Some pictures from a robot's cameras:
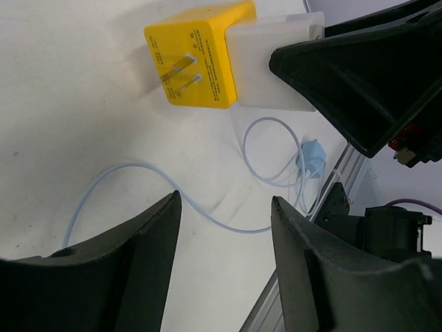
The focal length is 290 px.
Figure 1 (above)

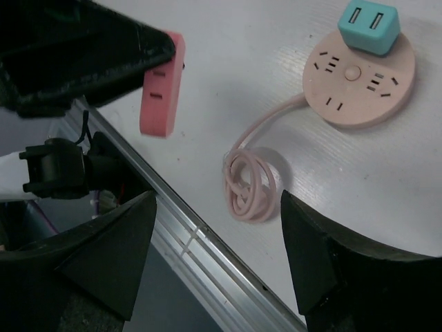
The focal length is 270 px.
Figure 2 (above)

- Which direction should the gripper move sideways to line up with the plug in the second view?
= right
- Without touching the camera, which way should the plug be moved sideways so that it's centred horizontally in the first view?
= left
